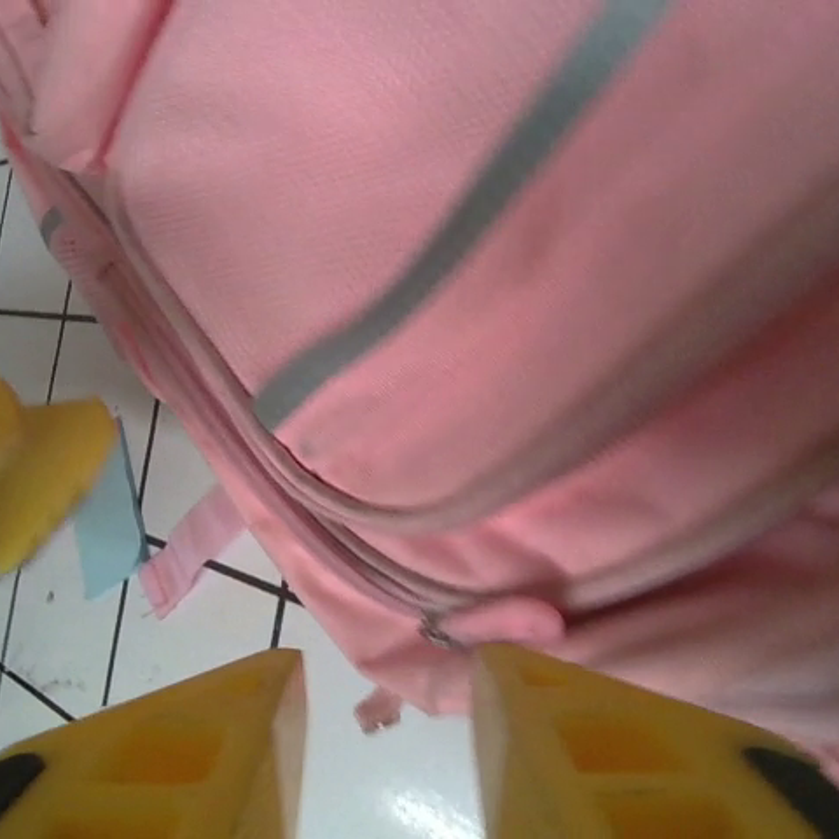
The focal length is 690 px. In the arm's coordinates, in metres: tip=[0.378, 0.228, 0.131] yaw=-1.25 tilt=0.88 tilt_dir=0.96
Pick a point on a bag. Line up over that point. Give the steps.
Bag: pixel (513, 264)
Going straight down, the gripper lands at: (574, 638)
Offset right in the picture: about 0.007 m, ignoring height (the point only appears left of the landing spot because of the viewpoint)
Offset up in the picture: about 0.071 m
Picture right, in the arm's axes = (cos(yaw), sin(yaw)) = (cos(-1.25), sin(-1.25)) = (0.315, -0.949)
Picture up, in the arm's axes = (-sin(yaw), cos(yaw)) = (0.949, 0.315)
Move = offset right * picture right + offset up * picture up = 0.007 * (0.315, -0.949) + 0.071 * (0.949, 0.315) = (0.070, 0.016) m
New position = tip + move = (0.378, 0.228) + (0.070, 0.016) = (0.448, 0.244) m
Distance to move = sqrt(0.070^2 + 0.016^2) = 0.072 m
Lined up before moving (within 0.02 m)? 0.072 >= 0.02, so no
